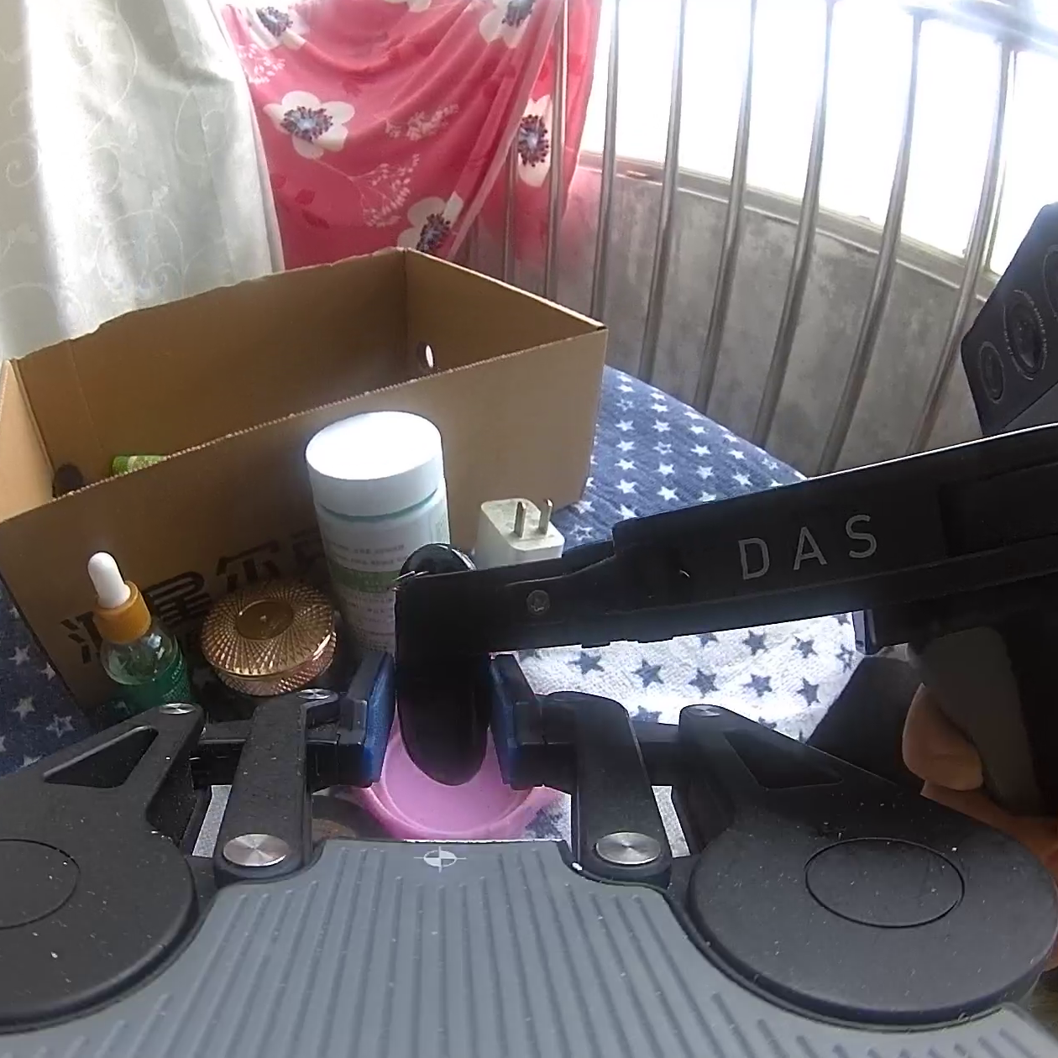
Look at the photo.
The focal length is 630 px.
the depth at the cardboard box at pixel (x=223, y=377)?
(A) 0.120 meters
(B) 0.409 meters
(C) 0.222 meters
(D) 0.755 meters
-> B
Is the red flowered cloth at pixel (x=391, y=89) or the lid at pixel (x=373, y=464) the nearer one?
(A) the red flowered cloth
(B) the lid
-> B
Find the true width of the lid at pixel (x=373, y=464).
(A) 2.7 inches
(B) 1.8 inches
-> B
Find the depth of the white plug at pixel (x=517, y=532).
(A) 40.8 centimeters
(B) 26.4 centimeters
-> B
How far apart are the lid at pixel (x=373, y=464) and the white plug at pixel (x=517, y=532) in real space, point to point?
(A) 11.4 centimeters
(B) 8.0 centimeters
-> B
